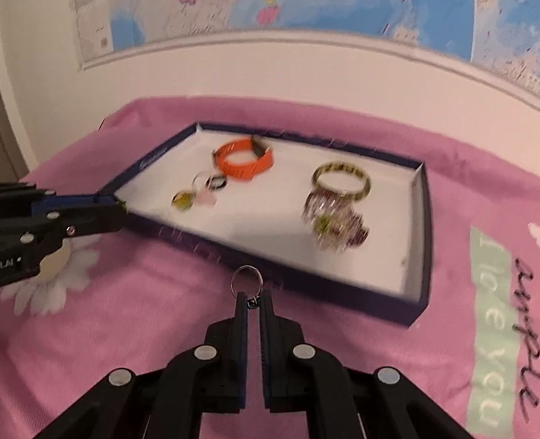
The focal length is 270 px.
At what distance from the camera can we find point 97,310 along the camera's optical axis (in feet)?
0.564

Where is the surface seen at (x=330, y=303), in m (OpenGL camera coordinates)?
(0.042, -0.057, -0.178)

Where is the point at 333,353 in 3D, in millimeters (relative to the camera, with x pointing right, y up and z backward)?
(41, -83, -153)

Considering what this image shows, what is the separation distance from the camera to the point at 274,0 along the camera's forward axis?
0.292 m

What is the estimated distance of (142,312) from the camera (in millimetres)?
175

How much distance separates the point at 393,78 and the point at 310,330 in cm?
32.7

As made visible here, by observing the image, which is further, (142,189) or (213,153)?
(213,153)

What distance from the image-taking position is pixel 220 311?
0.583 ft

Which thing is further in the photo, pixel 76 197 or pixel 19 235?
pixel 76 197

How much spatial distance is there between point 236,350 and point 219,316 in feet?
0.339

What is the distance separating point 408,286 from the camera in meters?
0.185

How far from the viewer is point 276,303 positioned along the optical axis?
183 millimetres

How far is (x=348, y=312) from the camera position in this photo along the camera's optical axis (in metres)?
0.174

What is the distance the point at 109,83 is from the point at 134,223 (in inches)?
19.36

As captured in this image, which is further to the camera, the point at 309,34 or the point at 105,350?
the point at 309,34

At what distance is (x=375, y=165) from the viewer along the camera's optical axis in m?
0.293

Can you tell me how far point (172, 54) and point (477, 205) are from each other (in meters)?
0.524
